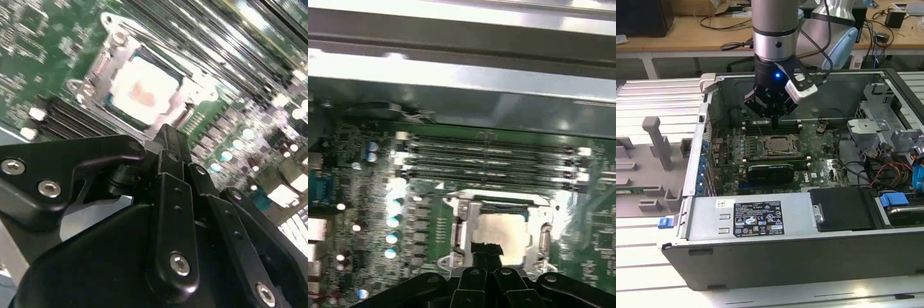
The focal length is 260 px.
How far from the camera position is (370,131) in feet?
0.75

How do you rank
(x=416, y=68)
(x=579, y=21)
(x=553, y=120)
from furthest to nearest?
(x=579, y=21), (x=553, y=120), (x=416, y=68)

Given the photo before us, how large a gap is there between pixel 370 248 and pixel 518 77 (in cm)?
21.0

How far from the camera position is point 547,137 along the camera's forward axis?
0.22 metres

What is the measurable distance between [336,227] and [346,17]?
0.628 ft

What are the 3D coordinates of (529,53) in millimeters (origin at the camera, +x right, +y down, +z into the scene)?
(19, -29, 71)

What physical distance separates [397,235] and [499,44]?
7.58 inches

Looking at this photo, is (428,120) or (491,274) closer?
(491,274)

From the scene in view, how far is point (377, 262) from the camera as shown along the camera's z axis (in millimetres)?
225

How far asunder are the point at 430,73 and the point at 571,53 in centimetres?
4.0

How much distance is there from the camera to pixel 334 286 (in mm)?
221

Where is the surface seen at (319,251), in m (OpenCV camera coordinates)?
(-0.114, 0.078, 0.204)

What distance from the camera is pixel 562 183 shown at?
22.0 cm

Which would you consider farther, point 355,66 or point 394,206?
point 394,206

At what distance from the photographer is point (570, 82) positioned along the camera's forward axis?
0.235ft

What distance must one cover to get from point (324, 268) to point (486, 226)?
14.4 cm

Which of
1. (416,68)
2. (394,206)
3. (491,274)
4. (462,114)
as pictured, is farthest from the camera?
(394,206)

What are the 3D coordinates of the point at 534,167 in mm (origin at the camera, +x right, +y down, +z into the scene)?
(64, 12, 221)

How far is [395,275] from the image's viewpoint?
0.22m

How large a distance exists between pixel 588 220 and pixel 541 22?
0.628 feet

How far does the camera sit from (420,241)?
0.721 feet

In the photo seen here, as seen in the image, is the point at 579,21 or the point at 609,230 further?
the point at 579,21

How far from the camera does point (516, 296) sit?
3.61 inches
